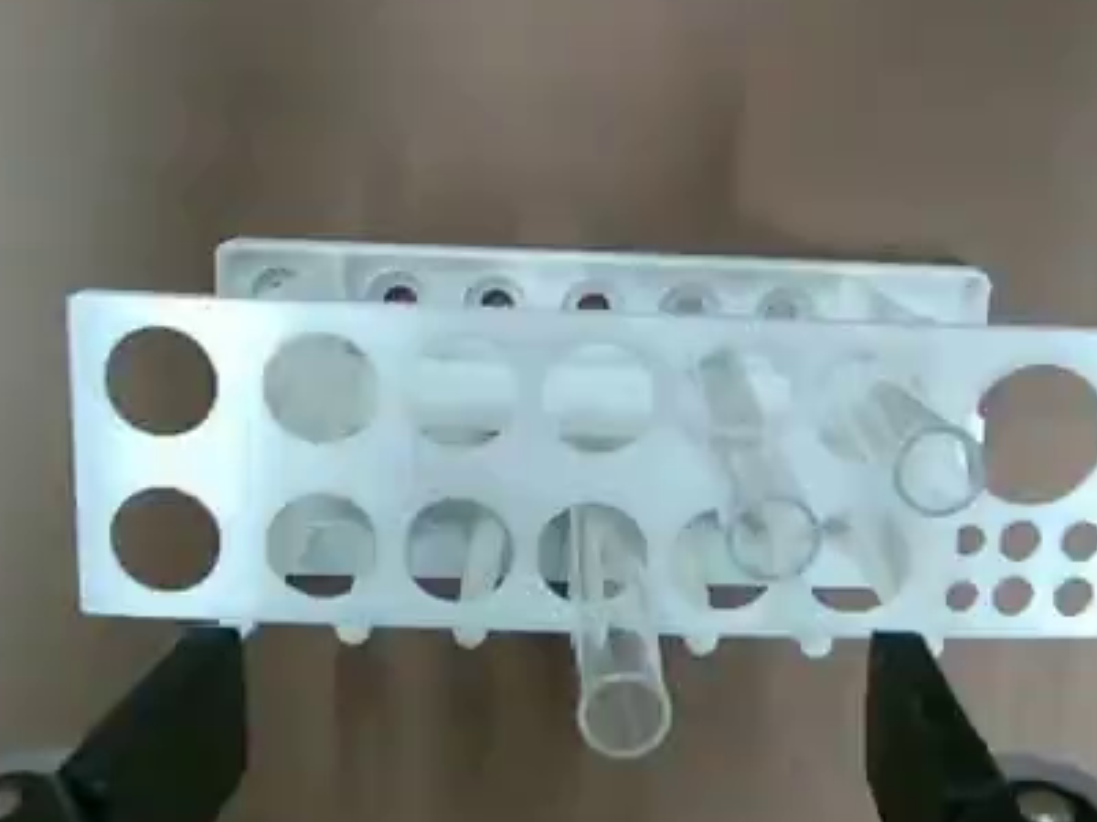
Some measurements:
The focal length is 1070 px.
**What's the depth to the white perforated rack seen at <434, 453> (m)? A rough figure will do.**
The depth is 0.21 m.

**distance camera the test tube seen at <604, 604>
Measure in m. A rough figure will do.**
0.21 m, roughly.

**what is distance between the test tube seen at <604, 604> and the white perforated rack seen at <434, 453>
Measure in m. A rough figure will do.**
0.05 m

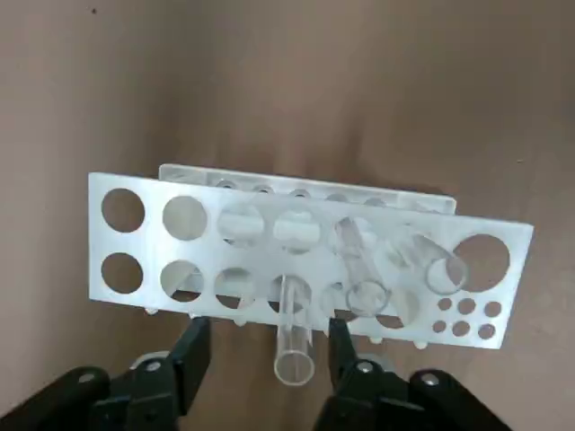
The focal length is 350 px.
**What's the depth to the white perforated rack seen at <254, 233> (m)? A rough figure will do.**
The depth is 0.17 m.

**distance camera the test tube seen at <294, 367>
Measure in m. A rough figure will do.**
0.15 m, roughly.

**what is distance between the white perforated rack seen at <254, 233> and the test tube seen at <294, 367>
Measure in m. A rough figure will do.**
0.07 m

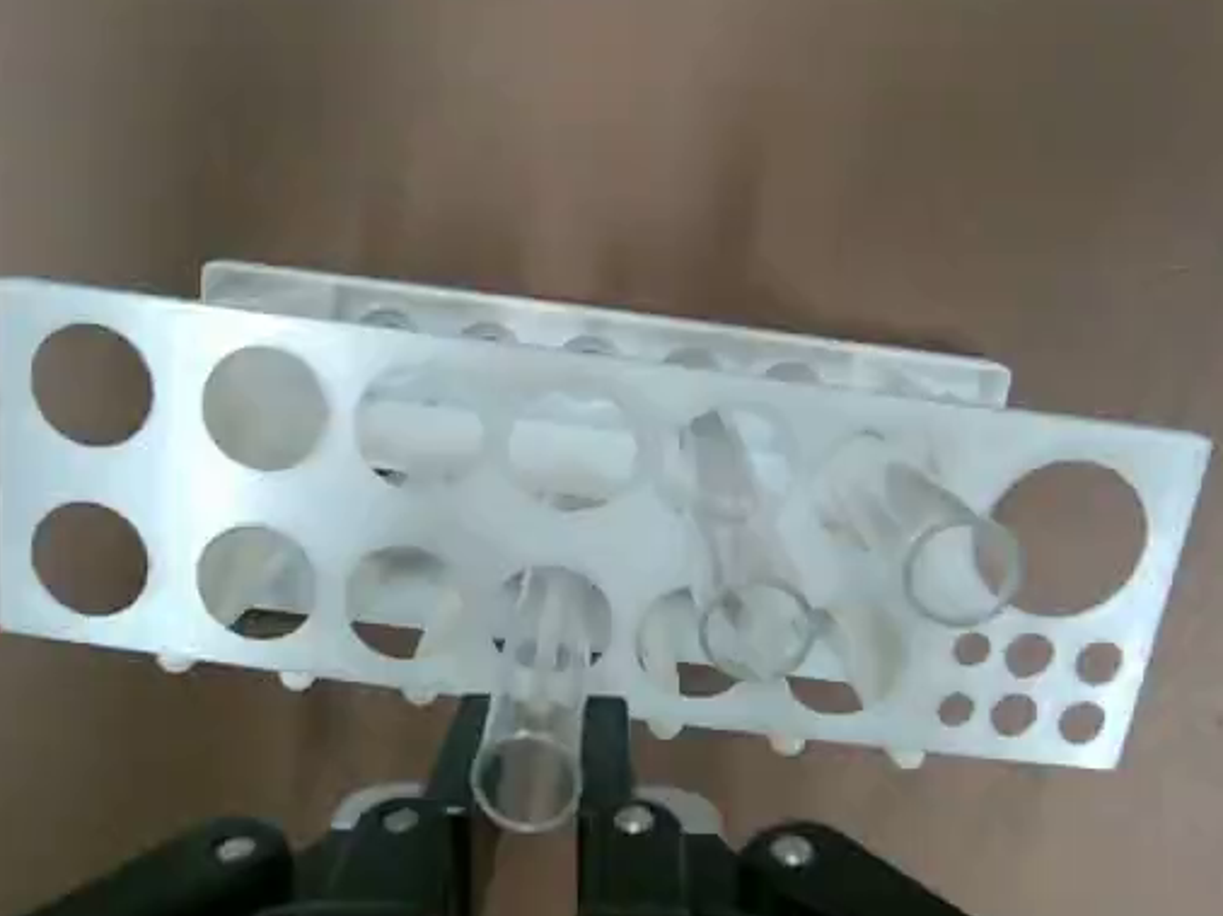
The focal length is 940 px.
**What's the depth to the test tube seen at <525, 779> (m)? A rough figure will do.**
The depth is 0.13 m.

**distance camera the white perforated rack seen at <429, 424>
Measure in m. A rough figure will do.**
0.18 m, roughly.

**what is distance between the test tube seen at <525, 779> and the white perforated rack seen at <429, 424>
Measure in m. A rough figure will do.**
0.07 m

